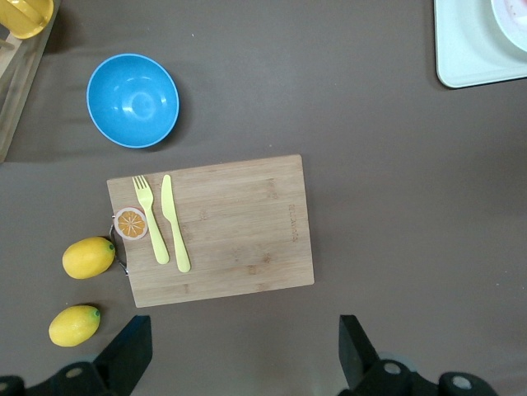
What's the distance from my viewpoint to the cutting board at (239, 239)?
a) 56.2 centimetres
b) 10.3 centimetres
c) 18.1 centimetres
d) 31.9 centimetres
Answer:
a
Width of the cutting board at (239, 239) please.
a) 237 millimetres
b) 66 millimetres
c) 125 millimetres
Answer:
a
